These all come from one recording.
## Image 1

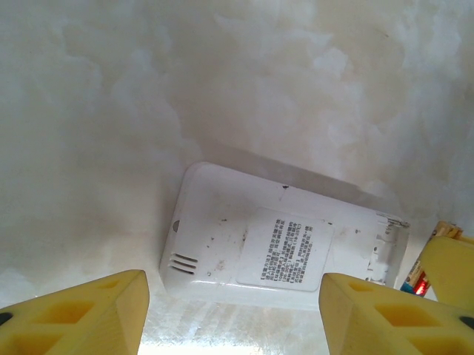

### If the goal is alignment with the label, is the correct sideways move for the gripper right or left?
Right

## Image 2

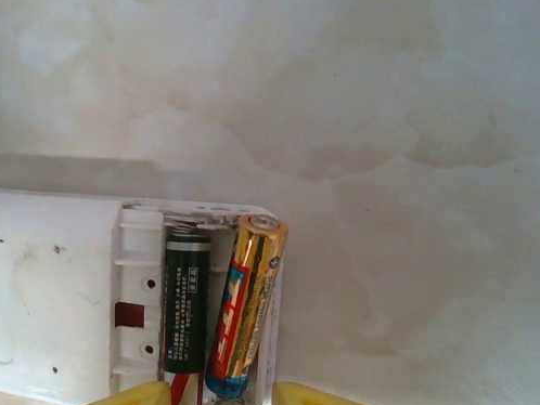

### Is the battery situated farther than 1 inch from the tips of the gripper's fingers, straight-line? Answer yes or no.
Yes

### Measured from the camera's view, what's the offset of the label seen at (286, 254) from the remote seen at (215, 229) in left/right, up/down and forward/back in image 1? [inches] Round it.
1 inch right / 0 inches down / 0 inches forward

